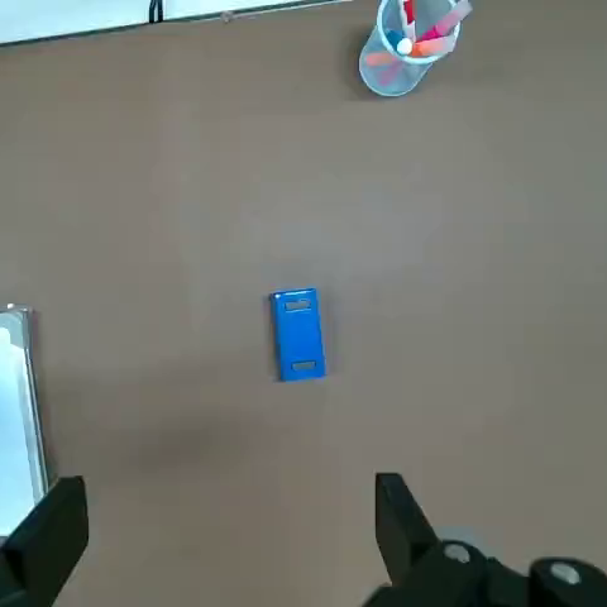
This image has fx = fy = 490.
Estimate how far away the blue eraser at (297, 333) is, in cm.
58.8
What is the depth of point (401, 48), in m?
0.511
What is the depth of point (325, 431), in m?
0.623
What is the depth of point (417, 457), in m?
0.625
